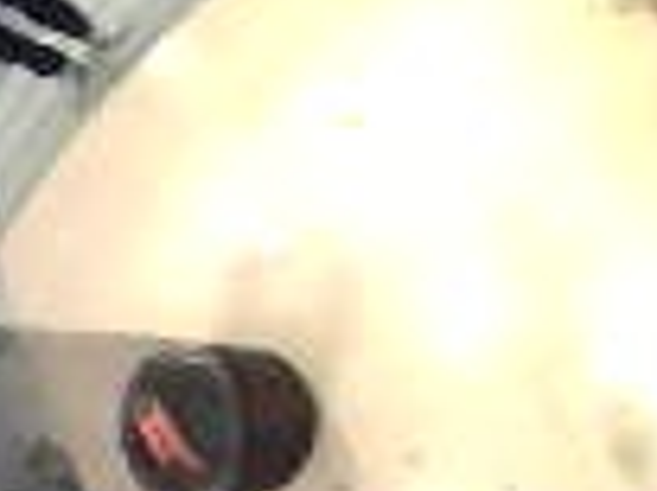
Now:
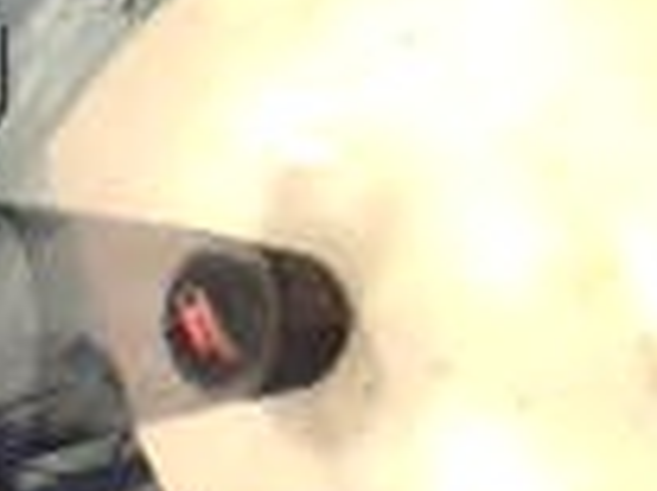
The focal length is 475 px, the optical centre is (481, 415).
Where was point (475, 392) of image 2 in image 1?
[453, 480]
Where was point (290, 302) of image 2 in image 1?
[251, 405]
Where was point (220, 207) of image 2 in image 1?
[174, 306]
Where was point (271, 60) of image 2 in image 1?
[217, 153]
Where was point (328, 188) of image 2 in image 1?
[283, 281]
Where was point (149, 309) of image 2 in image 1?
[107, 420]
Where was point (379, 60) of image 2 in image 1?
[325, 147]
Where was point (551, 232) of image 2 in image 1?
[515, 309]
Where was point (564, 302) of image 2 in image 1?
[535, 379]
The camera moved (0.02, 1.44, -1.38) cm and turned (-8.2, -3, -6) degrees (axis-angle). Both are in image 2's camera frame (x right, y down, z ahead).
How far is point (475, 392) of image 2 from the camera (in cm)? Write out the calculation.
In image 1: (453, 480)
Lens distortion: small
Corrected for the turn = (453, 480) rotated by (8.2, 3, 6) degrees = (475, 410)
Shift in y = 410 − 392 = 18 px
Pixels from centre = 410 − 415 = -5 px
Depth = (focal length × move down − pixels from centre × move ahead) ÷ shift = (475 × 1.44 − (-5) × (-1.38)) ÷ 18 = (684 − 6.9) ÷ 18 = 677.1 ÷ 18 = 37.6 cm
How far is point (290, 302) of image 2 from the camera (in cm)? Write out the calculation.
In image 1: (251, 405)
Lens distortion: too large to triangulate
Depth by eye ≈ 30.2 cm
